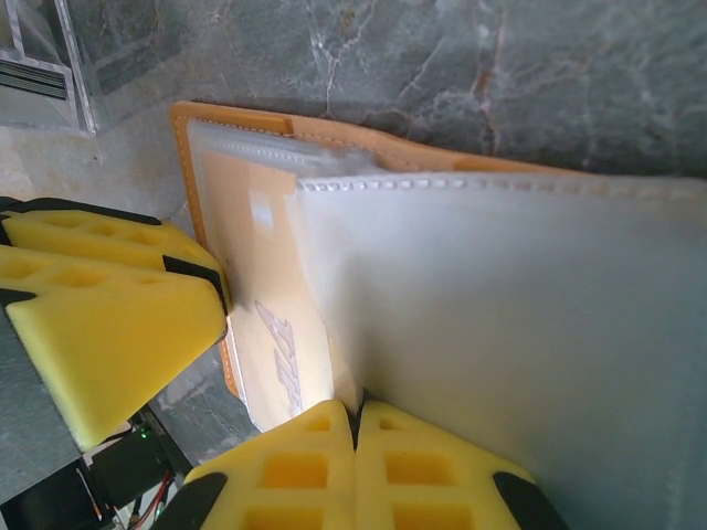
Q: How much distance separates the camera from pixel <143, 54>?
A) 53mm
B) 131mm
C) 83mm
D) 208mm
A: B
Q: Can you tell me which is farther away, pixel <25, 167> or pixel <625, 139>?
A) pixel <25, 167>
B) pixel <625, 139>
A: A
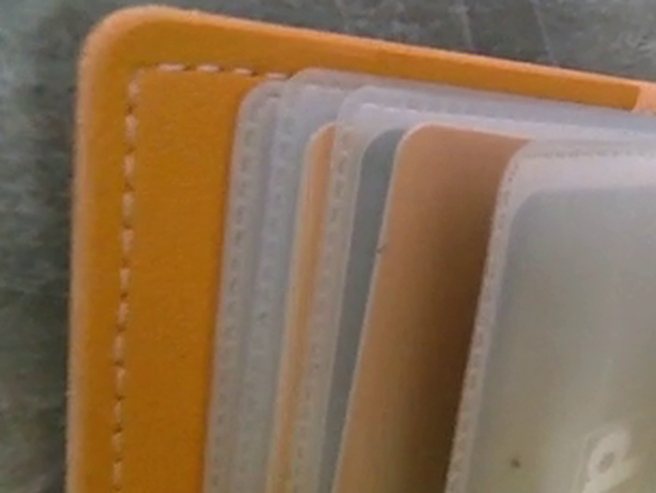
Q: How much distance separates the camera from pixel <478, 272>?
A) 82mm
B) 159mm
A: A
